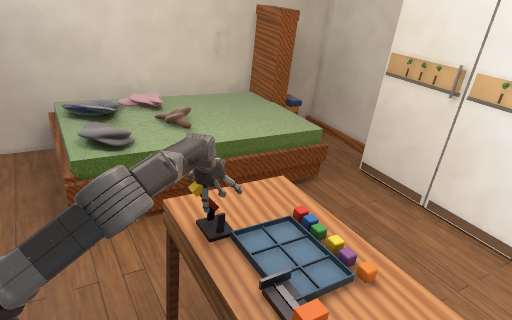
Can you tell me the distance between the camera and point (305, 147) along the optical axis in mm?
3129

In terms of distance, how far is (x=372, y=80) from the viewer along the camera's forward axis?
3979 mm

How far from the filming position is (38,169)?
303.1cm

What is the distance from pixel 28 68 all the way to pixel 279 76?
230.4cm

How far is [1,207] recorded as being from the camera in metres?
2.512

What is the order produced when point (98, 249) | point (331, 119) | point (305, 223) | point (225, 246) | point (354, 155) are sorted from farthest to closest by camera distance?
point (331, 119), point (354, 155), point (98, 249), point (305, 223), point (225, 246)

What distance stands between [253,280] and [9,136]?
3087mm

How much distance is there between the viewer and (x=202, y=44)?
373.6cm

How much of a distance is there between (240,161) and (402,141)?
1.494 m

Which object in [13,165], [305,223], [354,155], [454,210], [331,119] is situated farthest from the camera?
[331,119]

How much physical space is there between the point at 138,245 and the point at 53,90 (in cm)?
182.3

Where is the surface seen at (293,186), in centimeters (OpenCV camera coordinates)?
(17.5, 12.4, 164.7)

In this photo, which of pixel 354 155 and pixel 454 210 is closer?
pixel 454 210

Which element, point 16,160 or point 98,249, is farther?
point 16,160

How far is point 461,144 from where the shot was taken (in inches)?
107.14

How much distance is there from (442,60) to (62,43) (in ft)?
10.389

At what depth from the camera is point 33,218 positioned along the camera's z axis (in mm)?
2442

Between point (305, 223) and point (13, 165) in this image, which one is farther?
point (13, 165)

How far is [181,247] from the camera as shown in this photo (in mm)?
1268

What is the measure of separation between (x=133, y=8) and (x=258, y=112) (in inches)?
58.78

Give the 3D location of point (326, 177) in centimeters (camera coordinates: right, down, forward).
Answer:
(69.6, 17.3, 348.7)

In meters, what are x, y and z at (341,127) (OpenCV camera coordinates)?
(1.087, -0.413, 4.491)

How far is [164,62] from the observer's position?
360.8cm
